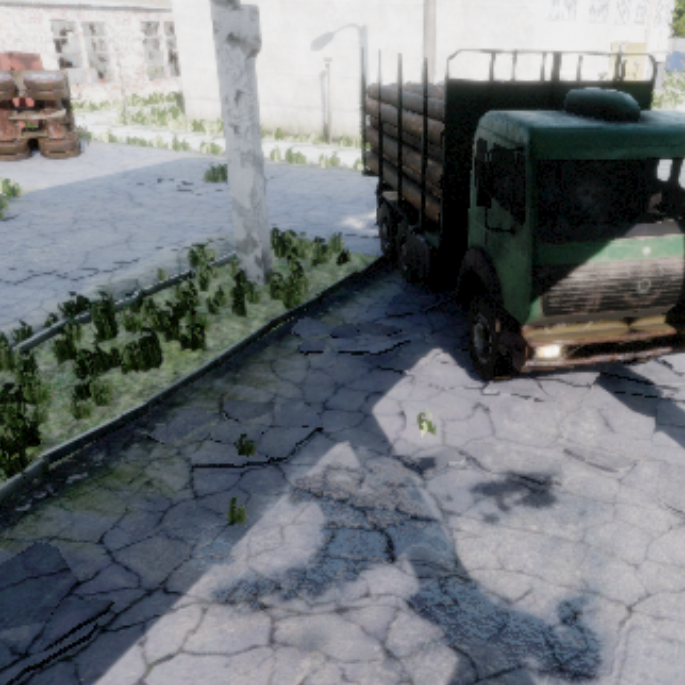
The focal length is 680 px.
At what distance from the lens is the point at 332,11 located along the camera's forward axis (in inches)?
1118

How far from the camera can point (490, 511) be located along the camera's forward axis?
718 centimetres

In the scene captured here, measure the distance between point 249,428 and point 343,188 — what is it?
1440 cm

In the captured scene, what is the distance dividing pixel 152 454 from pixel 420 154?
21.4 feet

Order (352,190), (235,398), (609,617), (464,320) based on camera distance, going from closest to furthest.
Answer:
(609,617), (235,398), (464,320), (352,190)

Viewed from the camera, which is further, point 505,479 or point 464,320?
point 464,320

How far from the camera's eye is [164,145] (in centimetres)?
2846

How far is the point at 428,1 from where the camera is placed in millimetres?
20904

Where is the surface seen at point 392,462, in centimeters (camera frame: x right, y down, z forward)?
(63, 146, 811)

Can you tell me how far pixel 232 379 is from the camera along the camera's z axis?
10239mm

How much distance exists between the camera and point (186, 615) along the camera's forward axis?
20.1ft

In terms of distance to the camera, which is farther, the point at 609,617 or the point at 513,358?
the point at 513,358

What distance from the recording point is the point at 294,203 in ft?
66.3

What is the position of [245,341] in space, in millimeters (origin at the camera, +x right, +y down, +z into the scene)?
(-1480, 13, 11227)

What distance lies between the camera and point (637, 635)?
553 cm

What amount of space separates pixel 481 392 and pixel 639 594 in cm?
408

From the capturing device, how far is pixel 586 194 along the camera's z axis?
32.5 feet

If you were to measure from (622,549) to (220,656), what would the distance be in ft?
13.0

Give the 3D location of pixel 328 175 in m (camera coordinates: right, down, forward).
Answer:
(-0.32, -5.63, 23.83)

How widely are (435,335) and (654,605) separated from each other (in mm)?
6342

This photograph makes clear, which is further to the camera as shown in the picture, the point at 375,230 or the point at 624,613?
the point at 375,230

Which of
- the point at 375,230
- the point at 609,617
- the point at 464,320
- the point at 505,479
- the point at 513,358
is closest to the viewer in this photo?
the point at 609,617

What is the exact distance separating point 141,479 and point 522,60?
22926 millimetres
